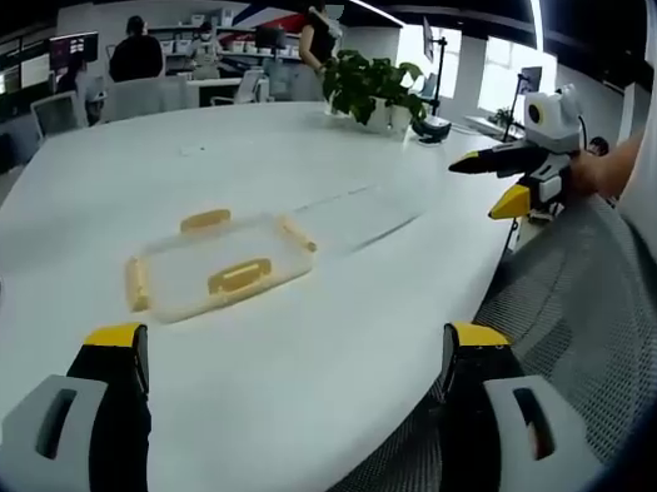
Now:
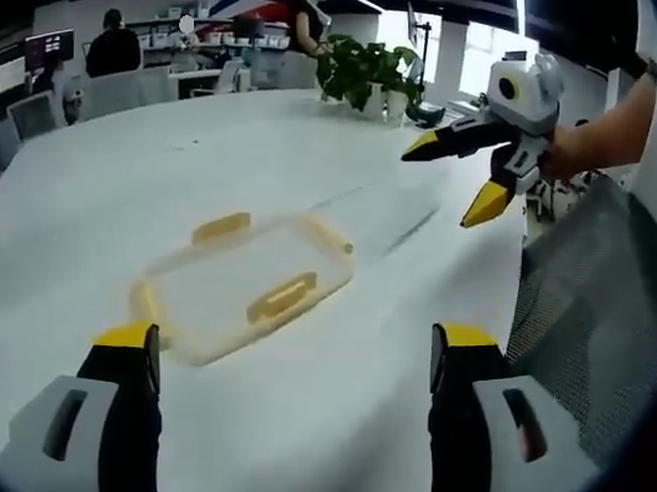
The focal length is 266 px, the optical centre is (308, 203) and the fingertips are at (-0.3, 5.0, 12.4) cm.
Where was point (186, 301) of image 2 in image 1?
[167, 276]
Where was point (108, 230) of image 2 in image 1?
[115, 220]
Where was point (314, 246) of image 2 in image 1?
[284, 242]
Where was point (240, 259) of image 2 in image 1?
[217, 247]
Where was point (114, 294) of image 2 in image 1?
[112, 269]
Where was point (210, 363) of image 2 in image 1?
[176, 323]
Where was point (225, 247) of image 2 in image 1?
[208, 237]
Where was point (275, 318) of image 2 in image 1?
[234, 293]
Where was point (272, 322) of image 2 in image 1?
[229, 295]
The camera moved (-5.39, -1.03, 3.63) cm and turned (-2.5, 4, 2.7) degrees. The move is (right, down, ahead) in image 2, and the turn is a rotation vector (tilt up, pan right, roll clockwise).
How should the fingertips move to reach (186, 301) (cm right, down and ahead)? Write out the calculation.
Match in image 1: (167, 276)
Lens distortion: too large to triangulate
Depth by eye ≈ 19.0 cm
Right of the camera ≈ -9.9 cm
Down from the camera ≈ 7.9 cm
Offset = (right, down, depth) − fingertips = (-9.9, 7.9, 19.0) − (-0.3, 5.0, 12.4) = (-9.6, 2.9, 6.6) cm
Between the fingers? no
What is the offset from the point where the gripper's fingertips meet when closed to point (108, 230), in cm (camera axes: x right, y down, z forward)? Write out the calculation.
Match in image 1: (115, 220)
Lens distortion: too large to triangulate
Depth by eye ≈ 24.6 cm
Right of the camera ≈ -23.5 cm
Down from the camera ≈ 3.2 cm
Offset = (right, down, depth) − fingertips = (-23.5, 3.2, 24.6) − (-0.3, 5.0, 12.4) = (-23.2, -1.8, 12.2) cm
Between the fingers? no
